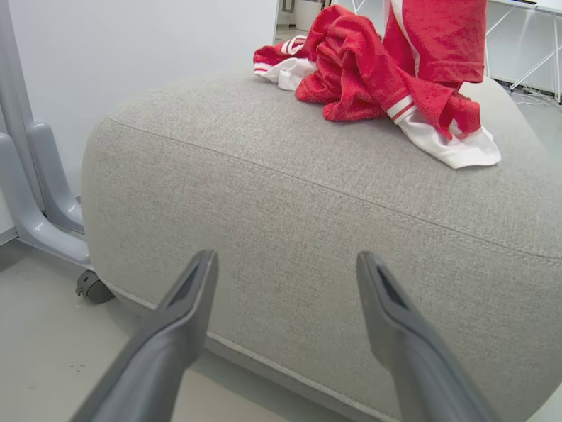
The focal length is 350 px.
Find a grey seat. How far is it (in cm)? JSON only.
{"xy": [224, 171], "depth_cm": 31.8}
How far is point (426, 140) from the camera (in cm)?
31.6
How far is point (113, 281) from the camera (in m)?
0.438
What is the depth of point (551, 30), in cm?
249.3
